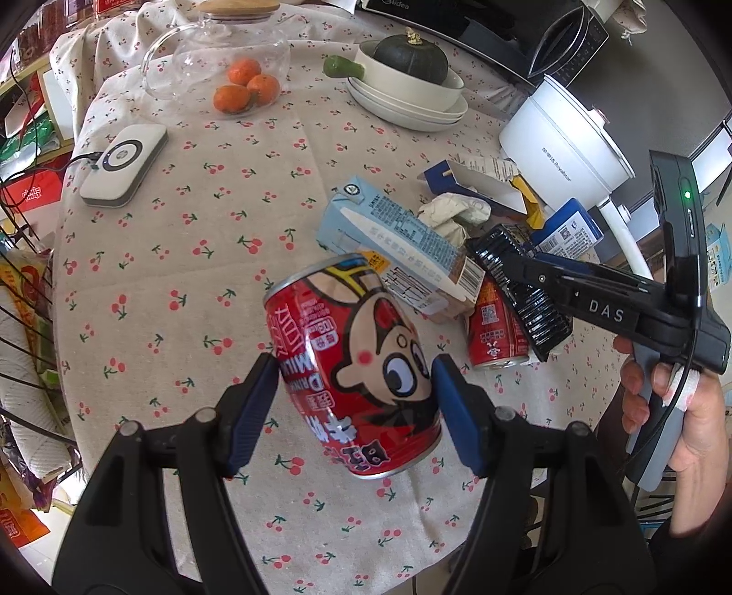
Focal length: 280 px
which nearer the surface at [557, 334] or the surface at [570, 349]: the surface at [557, 334]
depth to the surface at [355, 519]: 5.4 in
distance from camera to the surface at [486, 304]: 7.7 in
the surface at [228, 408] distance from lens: 3.0 in
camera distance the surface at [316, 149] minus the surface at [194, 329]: 3.8 in
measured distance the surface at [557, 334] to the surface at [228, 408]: 8.2 in
